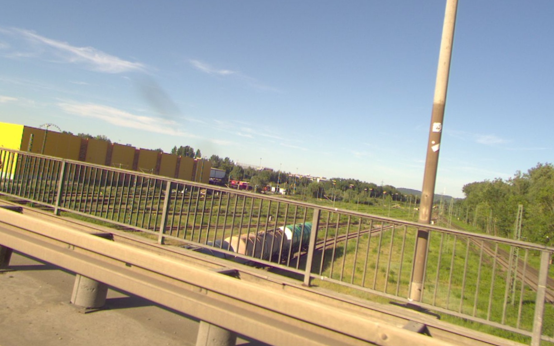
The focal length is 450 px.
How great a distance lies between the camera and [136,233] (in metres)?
61.3

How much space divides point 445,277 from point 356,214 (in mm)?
61234

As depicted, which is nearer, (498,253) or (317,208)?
(498,253)

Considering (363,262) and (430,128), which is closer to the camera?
(430,128)

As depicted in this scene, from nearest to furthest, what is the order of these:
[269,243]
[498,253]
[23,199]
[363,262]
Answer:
1. [498,253]
2. [23,199]
3. [269,243]
4. [363,262]

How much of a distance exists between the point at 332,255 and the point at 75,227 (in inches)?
1446

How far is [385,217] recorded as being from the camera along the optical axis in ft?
17.5

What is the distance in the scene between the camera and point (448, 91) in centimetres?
545

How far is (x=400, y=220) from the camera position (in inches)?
208

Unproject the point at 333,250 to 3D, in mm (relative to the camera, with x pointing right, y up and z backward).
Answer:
(9195, -12128, -74113)

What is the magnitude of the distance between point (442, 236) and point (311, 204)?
158 cm

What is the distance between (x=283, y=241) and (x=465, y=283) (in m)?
24.8

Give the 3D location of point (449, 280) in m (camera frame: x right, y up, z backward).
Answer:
(22.88, -13.69, -61.04)

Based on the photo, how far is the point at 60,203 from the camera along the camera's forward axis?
7959mm

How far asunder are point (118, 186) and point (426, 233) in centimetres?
488

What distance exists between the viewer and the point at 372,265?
62515mm

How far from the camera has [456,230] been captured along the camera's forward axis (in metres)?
4.92

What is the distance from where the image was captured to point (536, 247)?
461cm

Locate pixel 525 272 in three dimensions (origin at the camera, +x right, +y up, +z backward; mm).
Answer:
(2495, -961, -4637)

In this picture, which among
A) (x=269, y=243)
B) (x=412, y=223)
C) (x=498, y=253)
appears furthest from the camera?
(x=269, y=243)

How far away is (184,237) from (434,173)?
60.2 m

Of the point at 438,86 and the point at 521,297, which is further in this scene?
the point at 521,297

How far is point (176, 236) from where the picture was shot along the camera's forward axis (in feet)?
209
